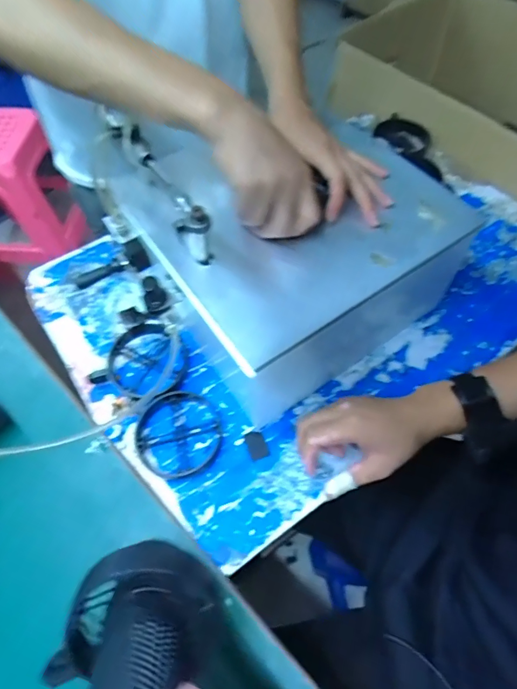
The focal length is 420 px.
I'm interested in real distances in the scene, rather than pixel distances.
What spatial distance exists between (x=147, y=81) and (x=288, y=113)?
181mm

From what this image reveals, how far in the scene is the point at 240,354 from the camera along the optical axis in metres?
0.371

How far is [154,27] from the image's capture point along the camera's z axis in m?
0.532

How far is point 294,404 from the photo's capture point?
1.678ft

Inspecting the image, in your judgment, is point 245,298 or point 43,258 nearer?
point 245,298

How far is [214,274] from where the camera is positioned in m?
0.410

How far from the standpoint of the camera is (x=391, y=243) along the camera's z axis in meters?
0.421

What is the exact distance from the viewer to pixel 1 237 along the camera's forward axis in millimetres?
1687

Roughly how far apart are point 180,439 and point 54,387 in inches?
6.70

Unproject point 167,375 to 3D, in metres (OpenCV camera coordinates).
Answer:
(-0.114, 0.039, 0.527)

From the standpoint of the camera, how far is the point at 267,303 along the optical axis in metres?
0.383

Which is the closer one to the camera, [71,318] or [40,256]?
[71,318]

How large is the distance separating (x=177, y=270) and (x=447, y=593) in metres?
0.408

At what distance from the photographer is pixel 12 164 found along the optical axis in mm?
1246

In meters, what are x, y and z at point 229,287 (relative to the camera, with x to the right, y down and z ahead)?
(-0.027, -0.053, 0.393)

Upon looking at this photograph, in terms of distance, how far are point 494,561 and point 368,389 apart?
213 mm

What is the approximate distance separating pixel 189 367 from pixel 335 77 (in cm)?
66.0

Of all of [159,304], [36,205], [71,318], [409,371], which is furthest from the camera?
[36,205]

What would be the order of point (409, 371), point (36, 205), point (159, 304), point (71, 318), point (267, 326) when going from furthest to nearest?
1. point (36, 205)
2. point (71, 318)
3. point (409, 371)
4. point (159, 304)
5. point (267, 326)

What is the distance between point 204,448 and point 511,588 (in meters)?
0.314

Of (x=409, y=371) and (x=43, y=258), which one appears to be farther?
(x=43, y=258)

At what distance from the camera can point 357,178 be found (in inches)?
17.37

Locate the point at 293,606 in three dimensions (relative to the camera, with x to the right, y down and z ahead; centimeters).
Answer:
(8.5, 64.4, 103.9)
